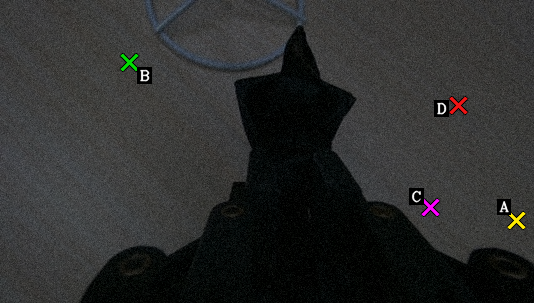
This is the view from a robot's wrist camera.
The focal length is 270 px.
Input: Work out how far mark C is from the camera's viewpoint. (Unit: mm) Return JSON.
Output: {"estimate_mm": 221}
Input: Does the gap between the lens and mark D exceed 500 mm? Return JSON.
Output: {"estimate": false}
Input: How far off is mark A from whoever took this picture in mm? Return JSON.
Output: {"estimate_mm": 229}
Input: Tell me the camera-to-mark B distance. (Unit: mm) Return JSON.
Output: {"estimate_mm": 213}
